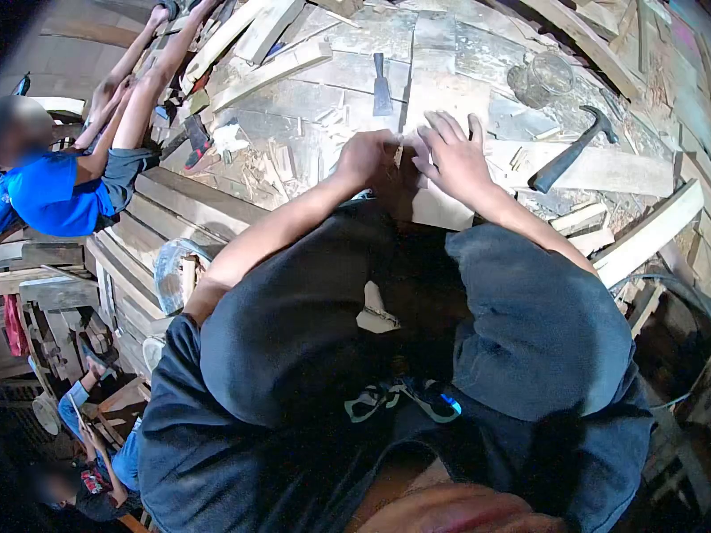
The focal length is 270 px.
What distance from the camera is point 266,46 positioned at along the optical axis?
569 millimetres

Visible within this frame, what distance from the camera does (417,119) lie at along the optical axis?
1.317ft

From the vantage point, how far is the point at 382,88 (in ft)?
1.779

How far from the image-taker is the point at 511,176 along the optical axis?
0.509m

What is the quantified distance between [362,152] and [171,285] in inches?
20.91

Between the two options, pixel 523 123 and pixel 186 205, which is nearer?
pixel 523 123

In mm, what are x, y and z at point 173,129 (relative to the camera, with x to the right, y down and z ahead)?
(-683, -497, 746)

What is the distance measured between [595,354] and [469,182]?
0.287m

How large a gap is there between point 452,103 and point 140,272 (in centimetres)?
111.3

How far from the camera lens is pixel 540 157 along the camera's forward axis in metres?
0.476

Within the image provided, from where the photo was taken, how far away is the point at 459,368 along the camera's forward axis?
0.803ft

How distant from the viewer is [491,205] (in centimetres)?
33.5

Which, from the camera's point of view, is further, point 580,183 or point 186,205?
point 186,205

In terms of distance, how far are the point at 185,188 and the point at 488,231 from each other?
0.796 metres

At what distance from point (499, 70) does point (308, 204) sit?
569mm

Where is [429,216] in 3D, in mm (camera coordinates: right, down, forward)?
(124, -84, 443)

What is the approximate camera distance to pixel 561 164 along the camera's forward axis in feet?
1.448

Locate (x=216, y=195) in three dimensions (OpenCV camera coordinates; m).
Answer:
(-0.409, -0.202, 0.702)

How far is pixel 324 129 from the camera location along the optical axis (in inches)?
23.81

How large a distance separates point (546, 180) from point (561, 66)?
14.00 inches
